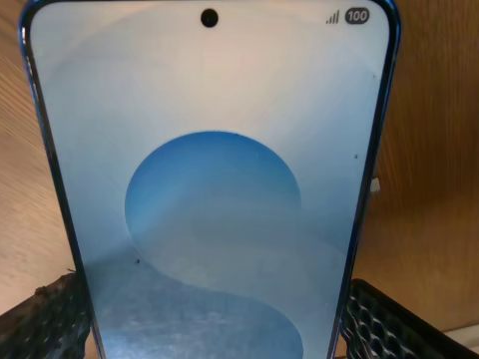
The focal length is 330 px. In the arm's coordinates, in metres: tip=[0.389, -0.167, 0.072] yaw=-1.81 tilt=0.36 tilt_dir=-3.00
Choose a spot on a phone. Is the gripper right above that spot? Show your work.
Phone: pixel (212, 100)
Going straight down, the gripper lands at: (218, 294)
Error right in the image: about 0.001 m
Error up in the image: about 0.054 m
Image right, in the arm's axes = (cos(yaw), sin(yaw)) = (cos(-1.81), sin(-1.81)) = (-0.237, -0.972)
Image up, in the arm's axes = (-sin(yaw), cos(yaw)) = (0.972, -0.237)
Move = error right * image right + error up * image up = 0.001 * (-0.237, -0.972) + 0.054 * (0.972, -0.237) = (0.052, -0.014) m
Target = tip + move = (0.389, -0.167) + (0.052, -0.014) = (0.441, -0.181) m
Length of the move = sqrt(0.052^2 + (-0.014)^2) = 0.054 m
Lined up (within 0.02 m)? 0.054 >= 0.02, so no
